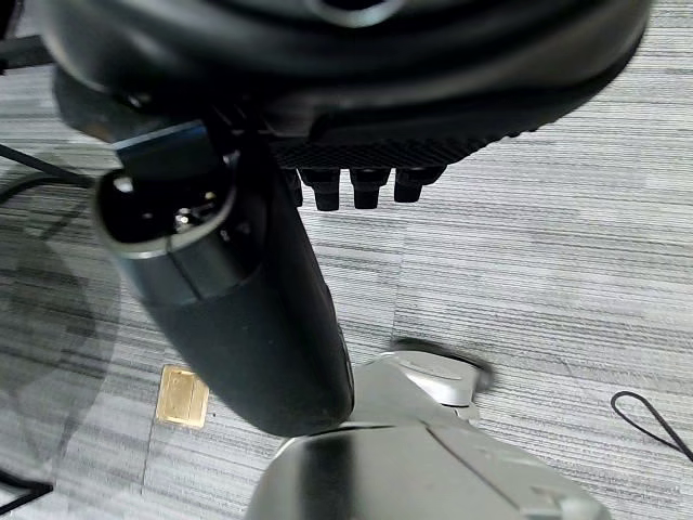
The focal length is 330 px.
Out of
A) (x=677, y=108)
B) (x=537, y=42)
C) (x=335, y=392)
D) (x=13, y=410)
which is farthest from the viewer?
(x=13, y=410)

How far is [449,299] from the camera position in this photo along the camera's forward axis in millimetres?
623

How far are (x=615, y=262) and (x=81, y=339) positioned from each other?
1138 millimetres

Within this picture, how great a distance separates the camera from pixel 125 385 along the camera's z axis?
0.746 m

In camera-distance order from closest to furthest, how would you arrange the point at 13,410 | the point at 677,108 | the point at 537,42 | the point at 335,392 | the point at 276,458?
the point at 537,42 → the point at 335,392 → the point at 276,458 → the point at 677,108 → the point at 13,410

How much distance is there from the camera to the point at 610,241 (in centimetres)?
57.9

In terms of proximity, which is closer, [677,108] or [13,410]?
[677,108]

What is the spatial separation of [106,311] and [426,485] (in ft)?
2.951

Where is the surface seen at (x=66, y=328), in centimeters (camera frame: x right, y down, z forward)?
(-67.8, 14.3, 79.4)

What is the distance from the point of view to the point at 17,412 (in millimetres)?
800

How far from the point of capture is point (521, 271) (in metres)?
0.604

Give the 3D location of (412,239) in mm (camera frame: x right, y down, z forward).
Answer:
(131, -60, 648)

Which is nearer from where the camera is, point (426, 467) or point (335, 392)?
point (335, 392)

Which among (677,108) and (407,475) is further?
(677,108)

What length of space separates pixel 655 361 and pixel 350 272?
54.9 centimetres

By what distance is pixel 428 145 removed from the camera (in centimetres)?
7.2

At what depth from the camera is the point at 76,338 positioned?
78.5 centimetres

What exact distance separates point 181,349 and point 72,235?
1.007 m

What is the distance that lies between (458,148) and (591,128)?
71.4cm

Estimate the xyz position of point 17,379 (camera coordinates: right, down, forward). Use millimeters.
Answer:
(-821, 275, 810)

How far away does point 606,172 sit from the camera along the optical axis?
589mm

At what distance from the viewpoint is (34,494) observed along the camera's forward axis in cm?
74.1

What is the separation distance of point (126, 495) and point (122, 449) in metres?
0.099
